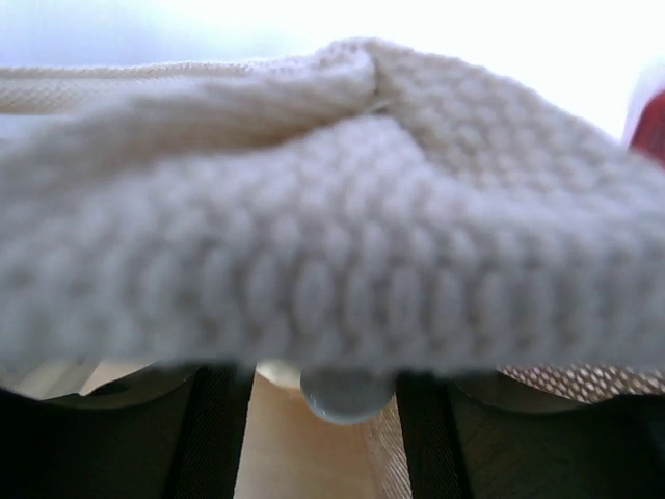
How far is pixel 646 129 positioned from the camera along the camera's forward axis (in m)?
0.308

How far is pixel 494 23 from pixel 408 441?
27.4 cm

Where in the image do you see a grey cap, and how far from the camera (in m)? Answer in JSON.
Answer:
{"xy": [347, 396], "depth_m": 0.106}

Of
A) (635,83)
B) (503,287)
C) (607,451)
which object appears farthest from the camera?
(635,83)

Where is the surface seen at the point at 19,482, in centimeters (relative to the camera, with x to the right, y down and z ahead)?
(-2.9, 2.1, 3.7)

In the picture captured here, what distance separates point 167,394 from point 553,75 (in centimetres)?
32.1

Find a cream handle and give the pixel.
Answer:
[311, 229]

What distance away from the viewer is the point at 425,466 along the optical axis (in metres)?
0.085

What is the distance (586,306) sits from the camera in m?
0.068

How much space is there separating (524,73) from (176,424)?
308 mm

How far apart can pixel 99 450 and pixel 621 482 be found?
55mm

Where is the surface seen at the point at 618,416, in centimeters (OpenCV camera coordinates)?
(2.4, 1.4, 3.4)

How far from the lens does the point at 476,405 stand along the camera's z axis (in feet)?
0.203

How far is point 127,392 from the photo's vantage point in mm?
70

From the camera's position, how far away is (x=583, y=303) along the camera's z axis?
0.068 metres

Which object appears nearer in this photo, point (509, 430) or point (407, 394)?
point (509, 430)

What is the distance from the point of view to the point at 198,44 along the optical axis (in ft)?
0.783

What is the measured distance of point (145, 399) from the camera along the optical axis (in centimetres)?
6.4
